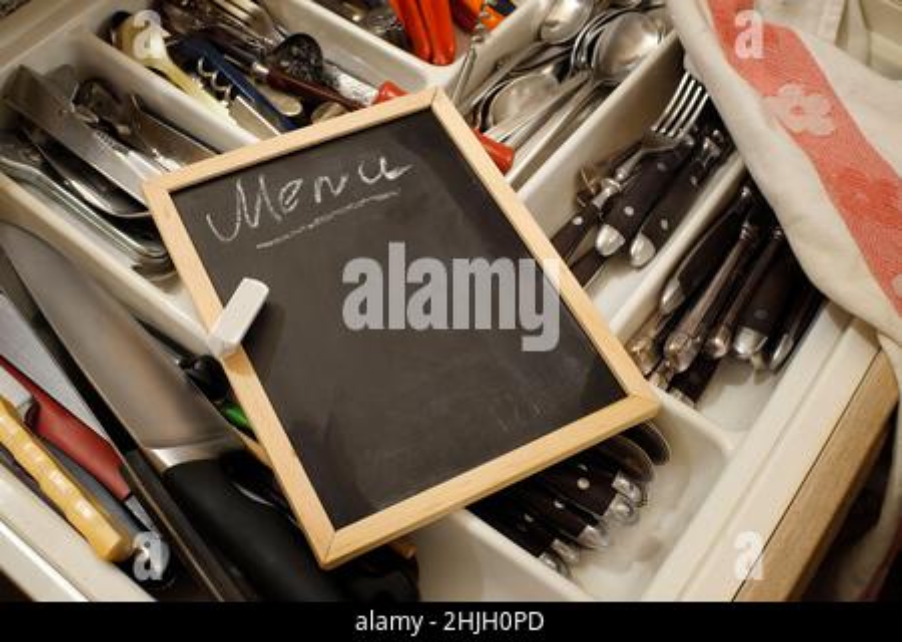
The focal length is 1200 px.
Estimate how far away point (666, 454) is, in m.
0.778
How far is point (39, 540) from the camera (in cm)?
70.0
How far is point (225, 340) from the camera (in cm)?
73.5
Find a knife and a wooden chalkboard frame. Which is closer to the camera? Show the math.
Knife: at (712, 299), depth ≈ 82.2 cm
Wooden chalkboard frame: at (265, 412), depth ≈ 72.9 cm
Comparison: 72.9 < 82.2
Closer to the camera: wooden chalkboard frame
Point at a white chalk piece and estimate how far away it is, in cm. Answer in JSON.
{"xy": [237, 317], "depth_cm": 74.1}
